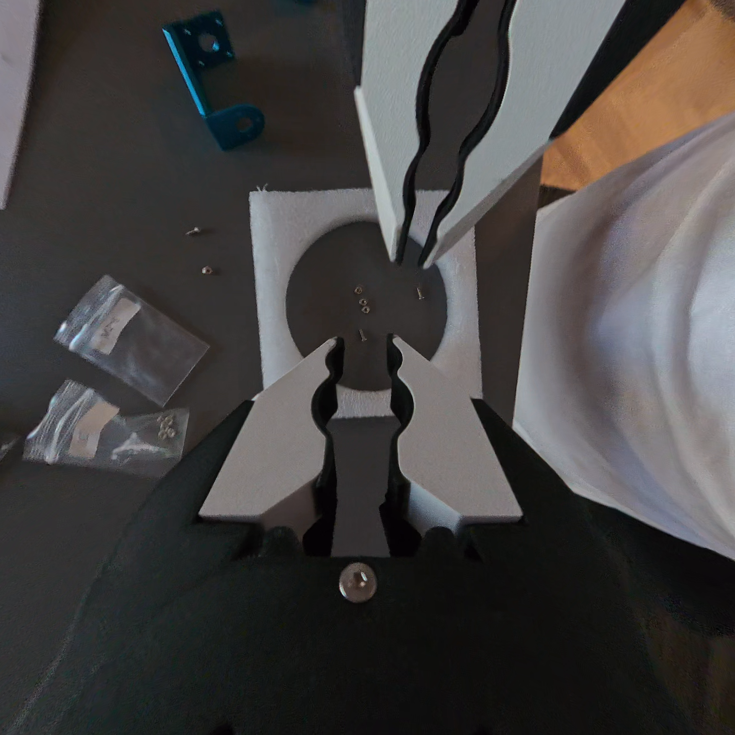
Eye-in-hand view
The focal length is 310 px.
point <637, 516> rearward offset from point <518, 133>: 17.6 centimetres.
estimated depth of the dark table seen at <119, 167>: 15.7 centimetres.
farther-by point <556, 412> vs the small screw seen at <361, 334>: 7.9 centimetres.
